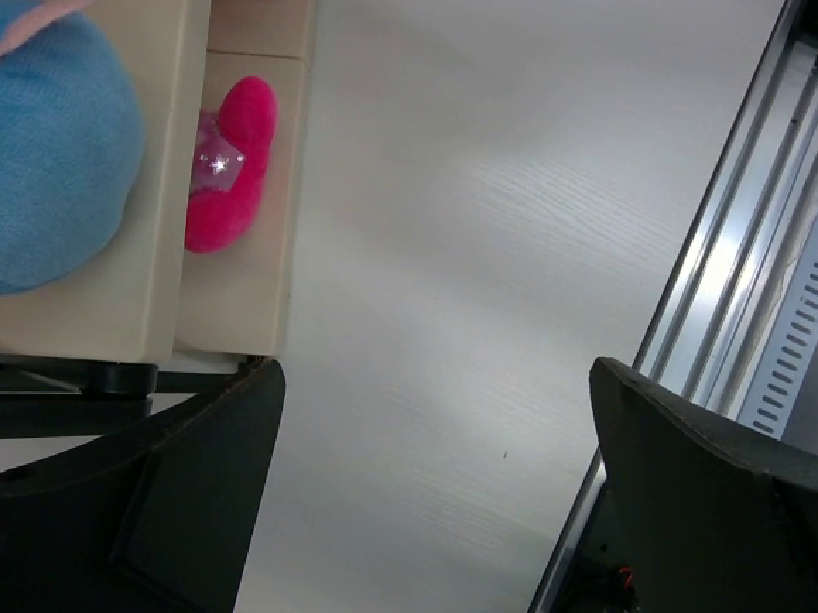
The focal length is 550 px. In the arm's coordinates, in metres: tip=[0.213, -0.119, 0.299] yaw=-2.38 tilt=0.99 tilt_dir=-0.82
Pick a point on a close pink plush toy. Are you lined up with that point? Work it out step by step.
Close pink plush toy: at (230, 161)
Spot straight below the gripper: (430, 372)
Gap right in the image ≈ -0.131 m
Gap up in the image ≈ 0.136 m
Image right, in the arm's axes = (cos(yaw), sin(yaw)) = (cos(-2.38), sin(-2.38)) = (-0.724, -0.690)
Image up, in the arm's axes = (-sin(yaw), cos(yaw)) = (0.690, -0.724)
Move = gap right × image right + gap up × image up = -0.131 × (-0.724, -0.690) + 0.136 × (0.690, -0.724) = (0.189, -0.008) m
Goal = tip + move = (0.213, -0.119) + (0.189, -0.008) = (0.402, -0.127) m
Length of the move = √(0.189² + (-0.008)²) = 0.189 m
Lined up (within 0.02 m)? 0.189 ≥ 0.02, so no
